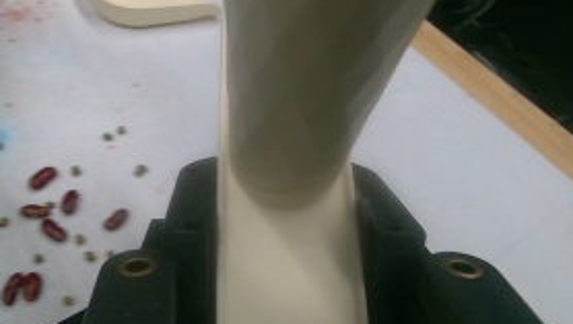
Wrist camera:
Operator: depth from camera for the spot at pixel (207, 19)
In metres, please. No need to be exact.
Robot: 0.39 m.
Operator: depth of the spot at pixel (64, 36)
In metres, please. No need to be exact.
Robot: 0.33 m.
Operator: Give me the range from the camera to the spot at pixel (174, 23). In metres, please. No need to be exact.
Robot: 0.38 m.
